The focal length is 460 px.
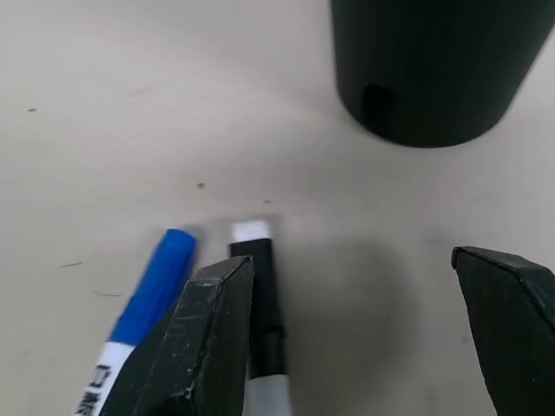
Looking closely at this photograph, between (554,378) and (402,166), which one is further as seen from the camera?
(402,166)

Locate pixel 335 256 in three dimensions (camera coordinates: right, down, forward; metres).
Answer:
(0.016, 0.014, 0.127)

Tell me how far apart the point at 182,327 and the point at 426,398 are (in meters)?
0.07

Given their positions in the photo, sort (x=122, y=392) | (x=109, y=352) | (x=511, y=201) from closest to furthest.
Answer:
(x=122, y=392)
(x=109, y=352)
(x=511, y=201)

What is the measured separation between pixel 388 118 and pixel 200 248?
0.07 m

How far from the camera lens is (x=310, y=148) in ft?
0.49

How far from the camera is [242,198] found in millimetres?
140

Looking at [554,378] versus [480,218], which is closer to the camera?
[554,378]

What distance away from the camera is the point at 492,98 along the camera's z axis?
0.13 meters

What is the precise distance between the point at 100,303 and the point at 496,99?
0.13 meters

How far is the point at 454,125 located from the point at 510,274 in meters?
0.07

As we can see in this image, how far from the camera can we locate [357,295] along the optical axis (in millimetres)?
120

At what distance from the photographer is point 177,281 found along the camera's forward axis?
12.2 cm

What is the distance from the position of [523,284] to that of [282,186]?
82 millimetres

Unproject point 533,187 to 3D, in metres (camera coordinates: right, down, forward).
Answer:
(0.078, -0.006, 0.133)

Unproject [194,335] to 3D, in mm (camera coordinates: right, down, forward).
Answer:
(-12, 19, 68)

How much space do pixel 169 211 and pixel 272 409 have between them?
6.5 centimetres

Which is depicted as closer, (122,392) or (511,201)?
(122,392)

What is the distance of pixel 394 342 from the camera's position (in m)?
0.11

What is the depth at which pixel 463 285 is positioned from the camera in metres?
0.11

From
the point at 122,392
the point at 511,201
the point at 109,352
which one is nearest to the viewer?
the point at 122,392

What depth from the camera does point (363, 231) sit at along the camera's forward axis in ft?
0.43

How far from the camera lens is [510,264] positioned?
0.262ft
